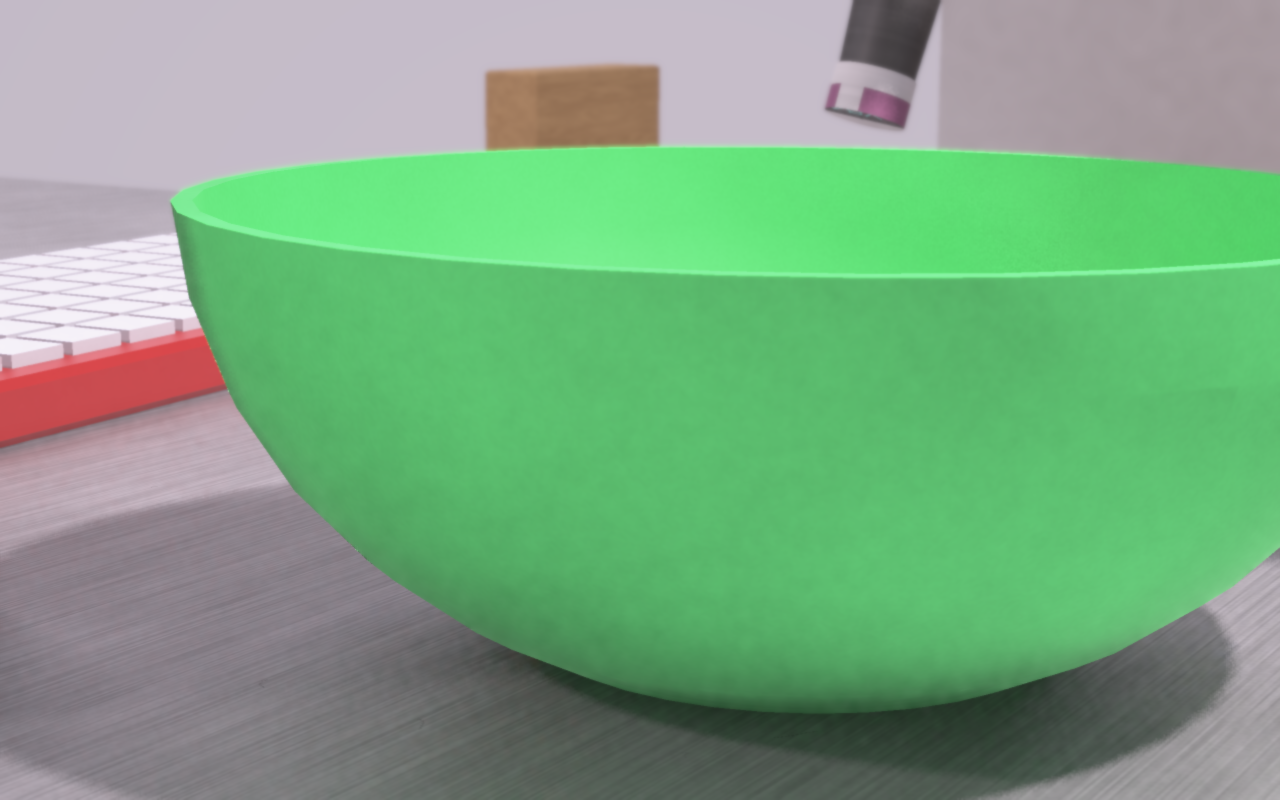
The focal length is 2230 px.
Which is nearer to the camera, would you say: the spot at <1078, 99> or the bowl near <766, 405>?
The bowl near <766, 405>.
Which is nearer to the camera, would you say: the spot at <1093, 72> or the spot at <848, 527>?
The spot at <848, 527>.
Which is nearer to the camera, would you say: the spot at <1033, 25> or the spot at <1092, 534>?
The spot at <1092, 534>.
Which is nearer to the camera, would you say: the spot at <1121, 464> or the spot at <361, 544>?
The spot at <1121, 464>.
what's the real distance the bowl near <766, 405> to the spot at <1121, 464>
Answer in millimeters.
About 42 mm.
